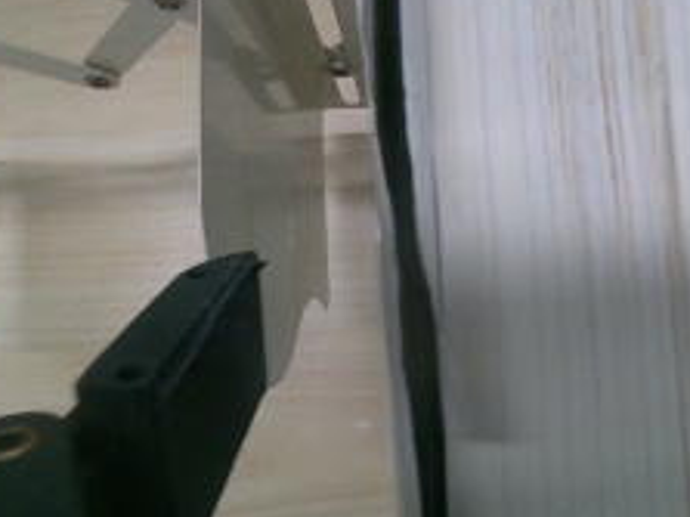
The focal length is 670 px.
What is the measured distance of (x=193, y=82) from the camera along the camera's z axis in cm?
29.1

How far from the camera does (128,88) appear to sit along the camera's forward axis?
0.964 feet

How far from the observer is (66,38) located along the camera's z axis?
0.30 m

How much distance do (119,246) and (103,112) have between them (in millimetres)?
58

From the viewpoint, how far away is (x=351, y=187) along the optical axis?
0.28m

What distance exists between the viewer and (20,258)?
286 millimetres

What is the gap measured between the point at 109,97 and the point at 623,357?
27.5 centimetres

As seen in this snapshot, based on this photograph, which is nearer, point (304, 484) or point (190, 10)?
point (190, 10)

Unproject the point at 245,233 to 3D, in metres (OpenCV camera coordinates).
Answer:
(-0.021, -0.005, 0.147)

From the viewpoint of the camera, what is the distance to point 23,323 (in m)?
0.28

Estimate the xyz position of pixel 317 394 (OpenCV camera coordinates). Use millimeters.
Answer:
(-10, 53, 264)

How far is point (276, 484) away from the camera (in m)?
0.26

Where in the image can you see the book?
(626, 267)

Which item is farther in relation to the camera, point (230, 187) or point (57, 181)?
point (57, 181)

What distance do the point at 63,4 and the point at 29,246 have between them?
0.11 meters

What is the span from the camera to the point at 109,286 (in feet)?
0.92

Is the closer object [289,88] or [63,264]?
[289,88]

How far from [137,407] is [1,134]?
0.27m
